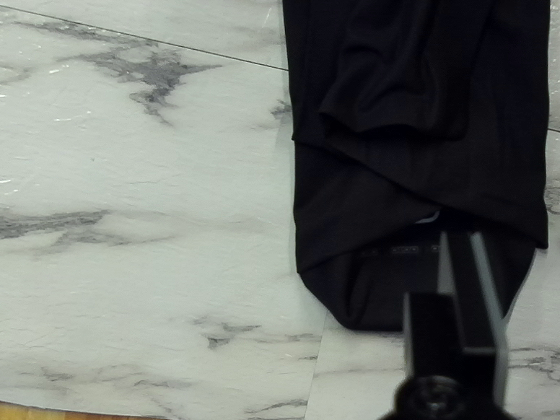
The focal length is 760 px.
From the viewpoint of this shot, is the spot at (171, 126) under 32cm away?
No
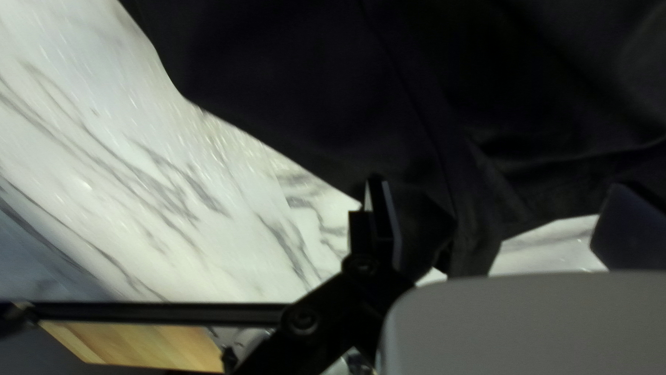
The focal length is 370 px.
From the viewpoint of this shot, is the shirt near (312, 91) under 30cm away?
Yes
